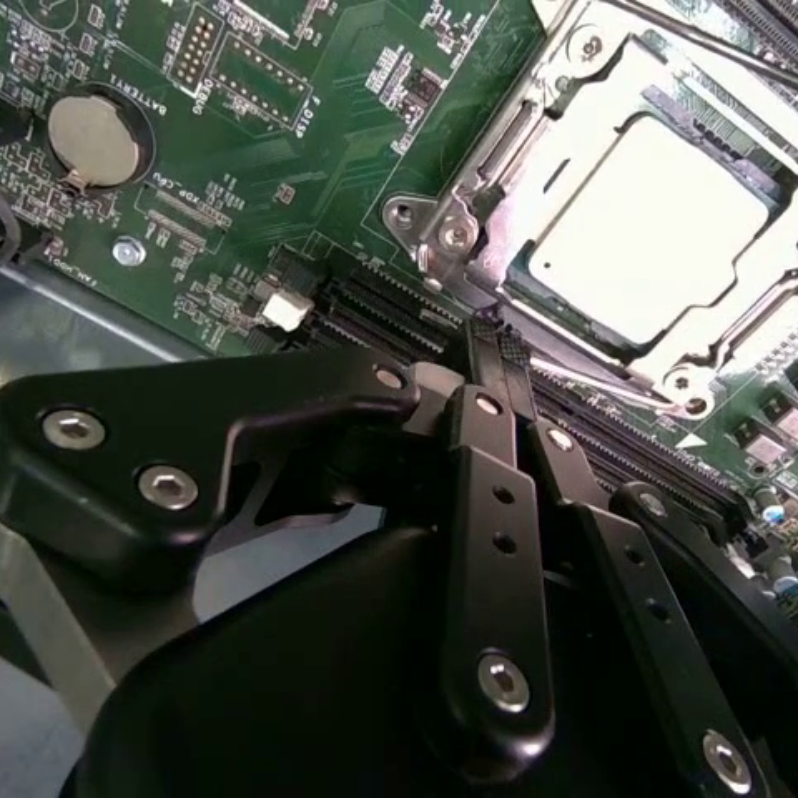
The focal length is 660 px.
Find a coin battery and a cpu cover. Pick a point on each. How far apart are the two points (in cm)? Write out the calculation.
Coin battery: at (97, 138), depth ≈ 14.3 cm
Cpu cover: at (519, 148), depth ≈ 13.9 cm
Gap in the image plane ≈ 9.2 cm
Depth gap = 14.3 - 13.9 = 0.4 cm
Straight-line distance = √(gap in the image plane² + depth gap²) = √(9.2² + 0.4²) = 9.2 cm
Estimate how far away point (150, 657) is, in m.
0.060
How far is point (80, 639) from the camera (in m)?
0.063
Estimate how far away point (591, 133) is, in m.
0.136
